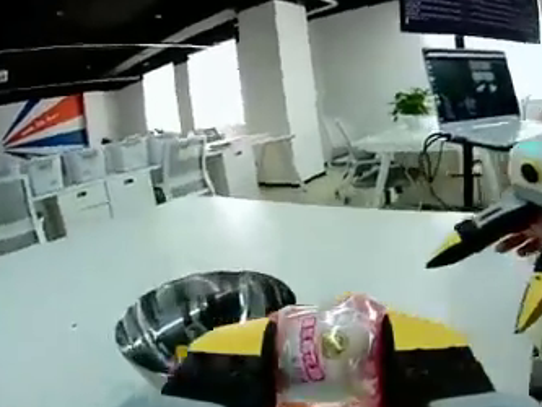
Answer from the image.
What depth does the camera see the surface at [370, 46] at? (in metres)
roughly 4.37 m
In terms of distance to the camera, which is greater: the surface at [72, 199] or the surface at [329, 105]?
the surface at [329, 105]
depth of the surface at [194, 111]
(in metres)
roughly 6.03 m
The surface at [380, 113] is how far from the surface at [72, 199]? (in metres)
roughly 4.00 m
